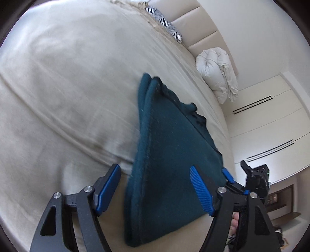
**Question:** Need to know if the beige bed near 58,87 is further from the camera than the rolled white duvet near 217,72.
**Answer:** nope

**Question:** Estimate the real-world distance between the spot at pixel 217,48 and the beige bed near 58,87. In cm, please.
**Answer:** around 171.8 centimetres

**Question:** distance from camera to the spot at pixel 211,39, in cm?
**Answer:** around 110.7 centimetres

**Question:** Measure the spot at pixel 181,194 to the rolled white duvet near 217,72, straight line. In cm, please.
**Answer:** around 130.6 centimetres

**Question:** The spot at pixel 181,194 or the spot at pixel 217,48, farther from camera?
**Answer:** the spot at pixel 217,48

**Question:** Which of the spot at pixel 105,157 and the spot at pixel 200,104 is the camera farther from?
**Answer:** the spot at pixel 200,104

